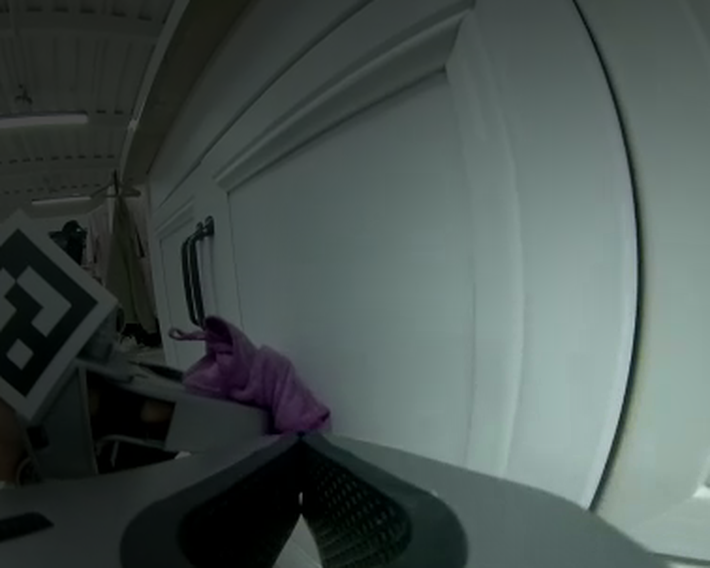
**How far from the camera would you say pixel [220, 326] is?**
16.6 cm

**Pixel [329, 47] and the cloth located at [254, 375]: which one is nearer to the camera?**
pixel [329, 47]

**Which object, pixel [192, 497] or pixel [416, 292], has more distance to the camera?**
pixel [416, 292]

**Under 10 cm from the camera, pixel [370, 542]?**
yes

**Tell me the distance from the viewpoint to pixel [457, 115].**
9.3 cm

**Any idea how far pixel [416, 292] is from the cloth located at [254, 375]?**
10.6 cm

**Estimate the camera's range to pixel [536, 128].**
7.5 cm

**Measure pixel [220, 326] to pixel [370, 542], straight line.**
14.5 cm

